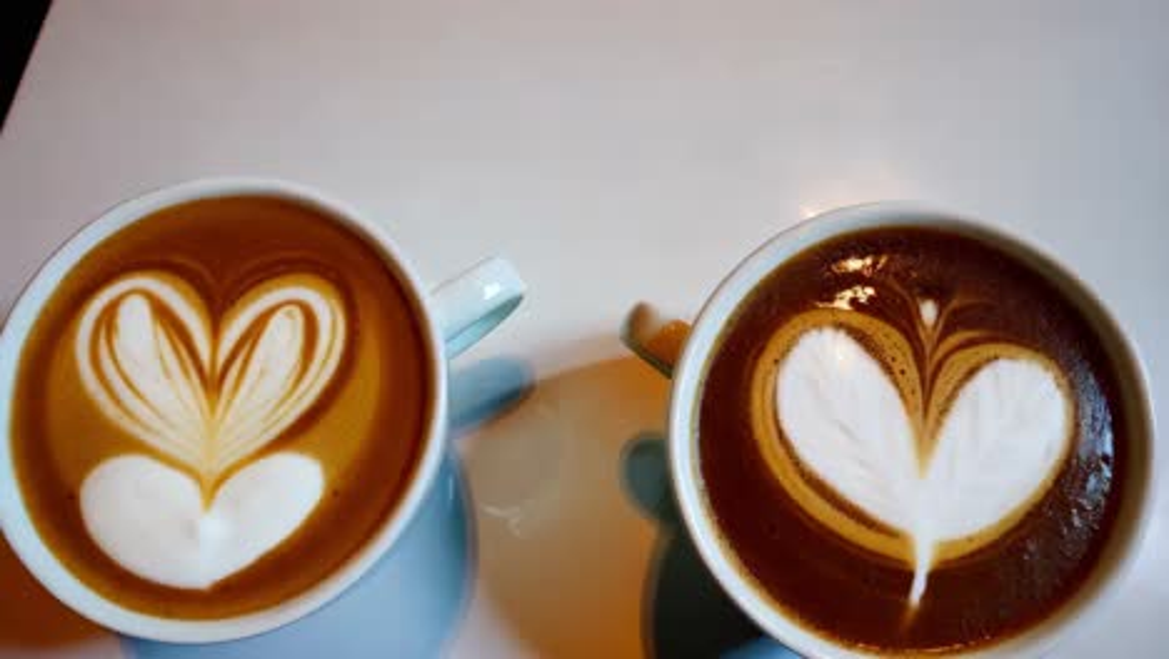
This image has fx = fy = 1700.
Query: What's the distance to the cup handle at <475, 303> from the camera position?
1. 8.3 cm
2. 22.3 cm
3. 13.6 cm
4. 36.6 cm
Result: 4
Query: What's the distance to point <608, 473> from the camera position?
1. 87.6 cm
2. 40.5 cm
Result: 2
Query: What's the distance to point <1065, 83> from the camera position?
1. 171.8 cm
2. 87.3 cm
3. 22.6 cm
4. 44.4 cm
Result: 4
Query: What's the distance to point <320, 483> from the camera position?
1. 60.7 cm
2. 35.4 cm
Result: 2
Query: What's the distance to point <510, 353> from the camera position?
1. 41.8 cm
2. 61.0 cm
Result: 1
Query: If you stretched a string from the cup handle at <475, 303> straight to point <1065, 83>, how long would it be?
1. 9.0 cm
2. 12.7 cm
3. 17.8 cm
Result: 3
